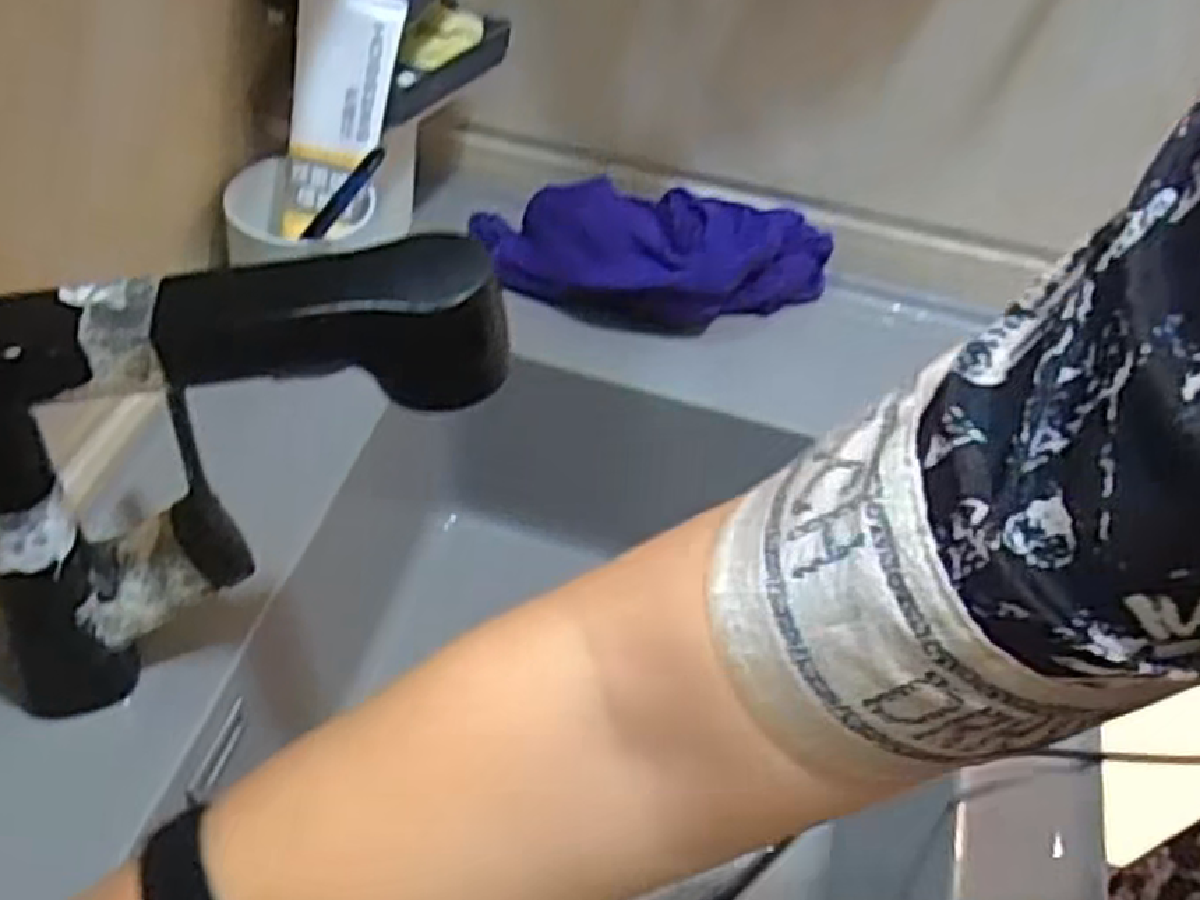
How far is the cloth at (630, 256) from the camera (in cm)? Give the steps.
Edge pixels: (469, 233), (824, 283)
Physical size ≈ 22.7 cm
Apparent size = √((824 - 469)² + (283 - 233)²) = 359 px
Focal length ≈ 1110 px
Depth = focal length × physical size / apparent size = 1110 × 22.7 / 359 = 70.2 cm
